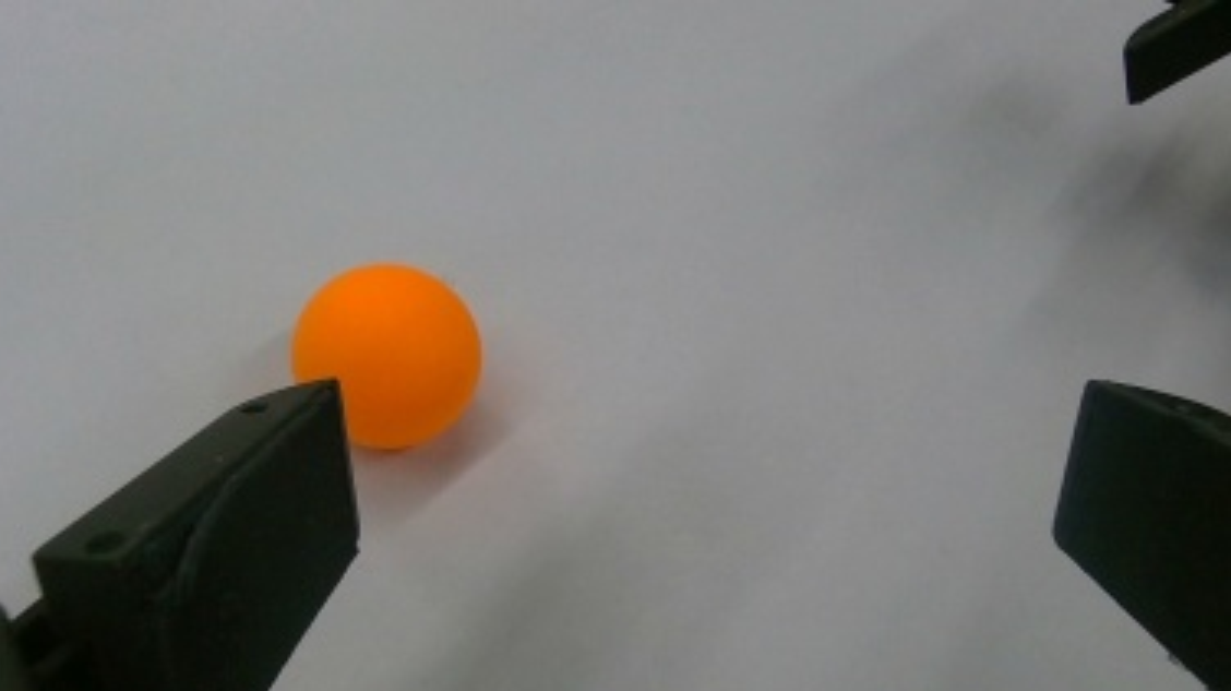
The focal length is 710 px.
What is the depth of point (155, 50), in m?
0.232
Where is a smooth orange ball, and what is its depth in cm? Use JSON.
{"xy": [384, 335], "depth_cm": 14.4}
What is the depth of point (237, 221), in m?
0.199
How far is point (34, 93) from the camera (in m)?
0.213
